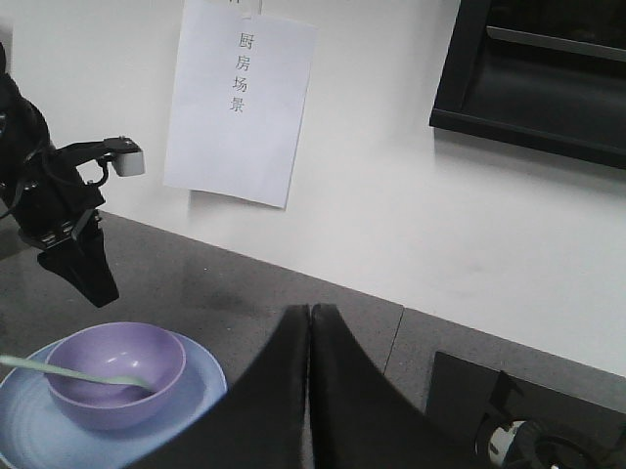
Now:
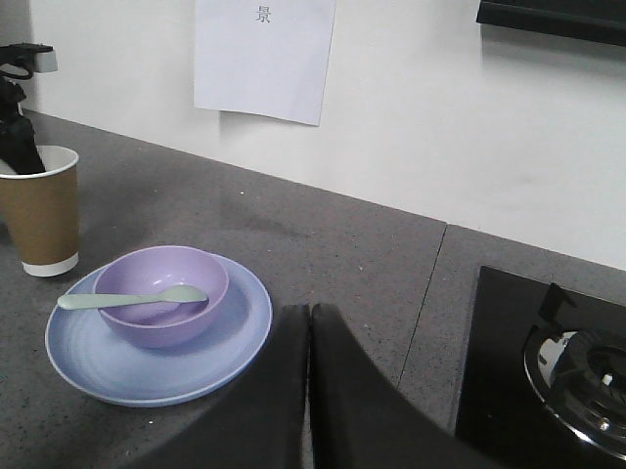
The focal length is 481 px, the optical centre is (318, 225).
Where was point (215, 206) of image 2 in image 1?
[177, 282]
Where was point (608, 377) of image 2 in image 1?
[555, 467]
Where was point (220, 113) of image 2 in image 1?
[190, 192]
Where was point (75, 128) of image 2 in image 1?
hidden
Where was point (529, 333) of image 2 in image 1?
[481, 421]
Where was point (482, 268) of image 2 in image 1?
[437, 353]
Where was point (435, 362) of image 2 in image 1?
hidden
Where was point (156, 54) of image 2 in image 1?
[131, 133]
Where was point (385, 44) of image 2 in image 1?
[348, 138]
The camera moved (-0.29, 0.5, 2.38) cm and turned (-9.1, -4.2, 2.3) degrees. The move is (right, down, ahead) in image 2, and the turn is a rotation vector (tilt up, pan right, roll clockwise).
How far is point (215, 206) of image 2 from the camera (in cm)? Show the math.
In image 1: (177, 282)
Lens distortion: small
Corrected for the turn = (177, 282) rotated by (9.1, 4.2, -2.3) degrees = (216, 210)
Parallax in y = 210 − 206 = 4 px, too small to triangulate
Depth by eye ≈ 74.9 cm
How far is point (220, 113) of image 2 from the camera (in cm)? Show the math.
In image 1: (190, 192)
Lens distortion: small
Corrected for the turn = (190, 192) rotated by (9.1, 4.2, -2.3) degrees = (222, 120)
Parallax in y = 120 − 113 = 7 px, too small to triangulate
Depth by eye ≈ 84.3 cm
